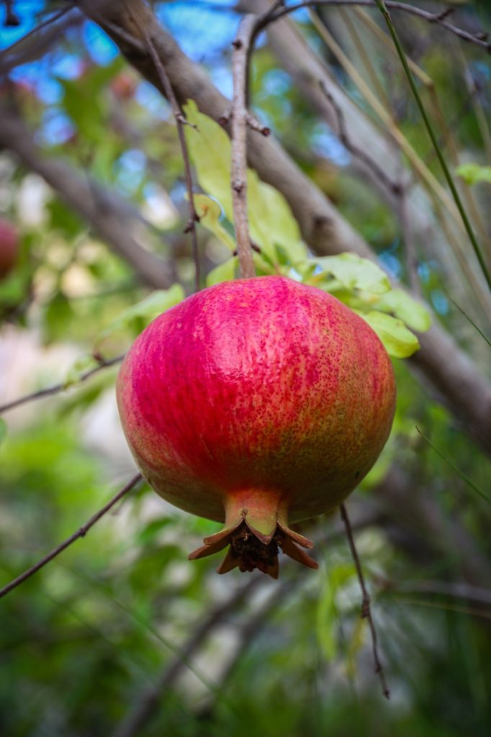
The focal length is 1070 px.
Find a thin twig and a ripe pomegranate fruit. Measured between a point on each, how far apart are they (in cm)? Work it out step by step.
Thin twig: pixel (240, 145), depth ≈ 35.2 cm
Ripe pomegranate fruit: pixel (256, 411), depth ≈ 31.6 cm
Gap across the image ≈ 8.7 cm
Depth gap = 35.2 − 31.6 = 3.6 cm
Straight-line distance = √(gap across the image² + depth gap²) = √(8.7² + 3.6²) = 9.4 cm
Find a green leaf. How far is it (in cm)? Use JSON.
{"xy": [258, 191], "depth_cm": 42.7}
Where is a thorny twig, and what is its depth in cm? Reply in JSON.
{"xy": [364, 602], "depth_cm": 39.6}
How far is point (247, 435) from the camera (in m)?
0.316
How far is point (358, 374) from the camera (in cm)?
32.8
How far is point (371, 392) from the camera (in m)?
0.333
